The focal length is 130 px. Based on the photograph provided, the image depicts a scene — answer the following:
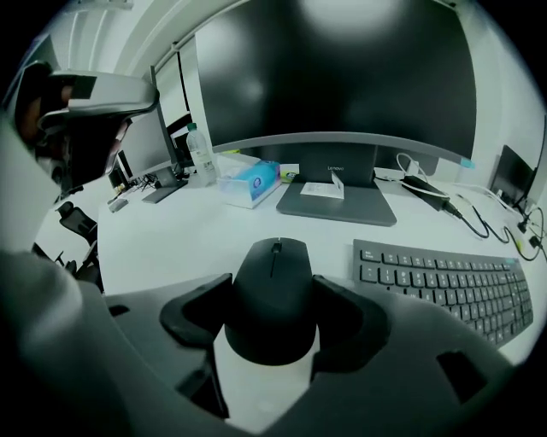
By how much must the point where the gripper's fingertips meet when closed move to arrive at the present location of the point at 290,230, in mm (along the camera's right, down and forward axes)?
(33, -27, 92)

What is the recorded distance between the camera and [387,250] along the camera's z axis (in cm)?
11.2

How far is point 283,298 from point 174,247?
22.1 cm

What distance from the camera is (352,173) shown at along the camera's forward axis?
256 millimetres

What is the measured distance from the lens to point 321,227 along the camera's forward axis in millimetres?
194

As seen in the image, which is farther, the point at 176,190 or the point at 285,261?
the point at 176,190

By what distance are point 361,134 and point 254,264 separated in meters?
0.228

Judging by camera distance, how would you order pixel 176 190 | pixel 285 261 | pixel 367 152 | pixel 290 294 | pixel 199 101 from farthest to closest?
pixel 199 101 > pixel 176 190 > pixel 367 152 > pixel 285 261 > pixel 290 294

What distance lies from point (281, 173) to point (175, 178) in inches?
18.41

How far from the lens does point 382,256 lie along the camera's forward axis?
0.111 metres

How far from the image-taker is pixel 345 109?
0.145 metres

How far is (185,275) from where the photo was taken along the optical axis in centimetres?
15.4

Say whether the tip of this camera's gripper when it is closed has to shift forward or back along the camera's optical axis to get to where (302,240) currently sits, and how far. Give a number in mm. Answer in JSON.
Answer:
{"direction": "forward", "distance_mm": 73}

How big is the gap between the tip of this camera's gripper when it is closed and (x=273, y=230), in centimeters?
10.3

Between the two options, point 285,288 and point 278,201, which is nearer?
point 285,288

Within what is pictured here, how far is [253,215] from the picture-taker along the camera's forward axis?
0.810 feet

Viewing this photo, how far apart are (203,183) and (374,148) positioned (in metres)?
0.511

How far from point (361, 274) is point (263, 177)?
0.234 m

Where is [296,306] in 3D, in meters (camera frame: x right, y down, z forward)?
(0.017, 0.068, 0.082)

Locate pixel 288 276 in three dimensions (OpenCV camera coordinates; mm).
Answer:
(13, 52, 101)

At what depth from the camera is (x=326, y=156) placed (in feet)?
0.846

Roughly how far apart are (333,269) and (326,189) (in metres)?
0.180

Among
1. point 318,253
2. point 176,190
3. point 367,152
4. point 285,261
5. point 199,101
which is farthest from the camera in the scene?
point 199,101

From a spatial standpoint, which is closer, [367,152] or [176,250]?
[176,250]

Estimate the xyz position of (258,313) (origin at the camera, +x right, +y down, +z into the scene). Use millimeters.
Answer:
(-11, 72, 79)

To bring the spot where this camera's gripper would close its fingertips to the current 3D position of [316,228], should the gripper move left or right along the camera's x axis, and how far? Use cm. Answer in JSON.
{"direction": "right", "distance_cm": 7.4}

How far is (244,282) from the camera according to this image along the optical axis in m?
0.100
